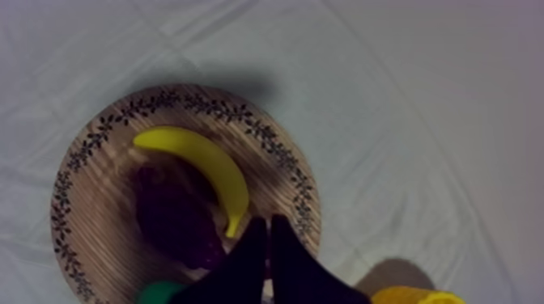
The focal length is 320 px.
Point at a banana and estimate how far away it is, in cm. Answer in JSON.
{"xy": [174, 141], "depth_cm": 31.2}
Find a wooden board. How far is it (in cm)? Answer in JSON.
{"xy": [110, 263], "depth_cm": 28.9}
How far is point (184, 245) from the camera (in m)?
0.275
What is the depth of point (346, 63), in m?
0.390
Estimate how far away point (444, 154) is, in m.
0.421
